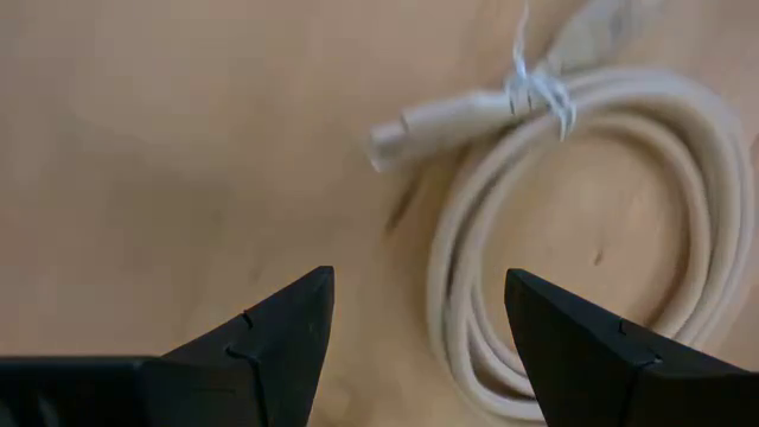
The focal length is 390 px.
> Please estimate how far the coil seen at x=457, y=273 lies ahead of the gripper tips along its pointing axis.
0.018 meters
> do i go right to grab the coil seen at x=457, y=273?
yes
